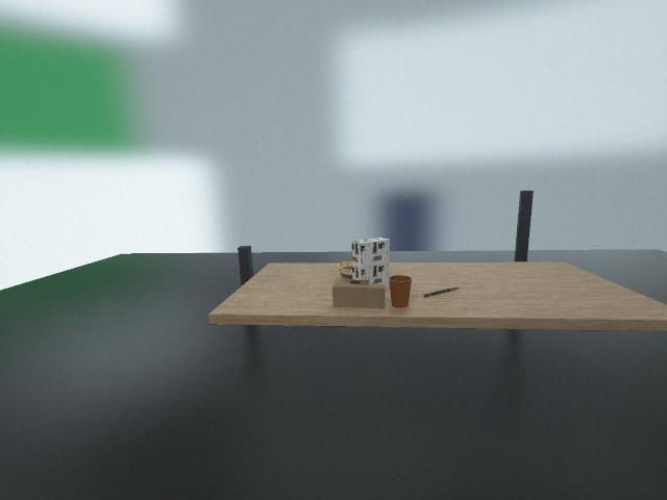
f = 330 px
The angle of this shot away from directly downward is 78 degrees.
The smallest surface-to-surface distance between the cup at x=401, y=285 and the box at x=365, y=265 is 10 cm.
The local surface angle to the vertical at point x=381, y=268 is 0 degrees.
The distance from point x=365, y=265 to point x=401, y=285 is 16 cm.
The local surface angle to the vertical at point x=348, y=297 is 0 degrees.
